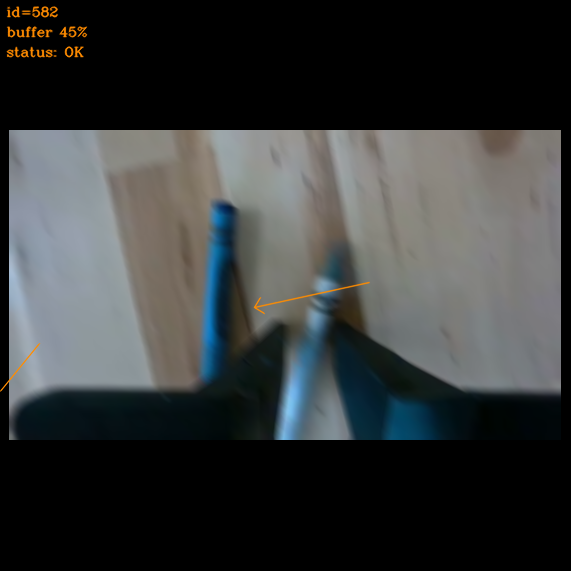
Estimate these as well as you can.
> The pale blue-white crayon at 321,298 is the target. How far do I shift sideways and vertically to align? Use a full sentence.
The alignment correction needed for the pale blue-white crayon at 321,298 in the end effector's frame is 0.2 centimeters to the right and 1.7 centimeters up.
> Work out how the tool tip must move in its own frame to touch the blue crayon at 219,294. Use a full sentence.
Along the gripper's own axes, the blue crayon at 219,294 is offset from the fingertips by 3.4 centimeters to the left, 1.9 centimeters up and 0.4 centimeters back.
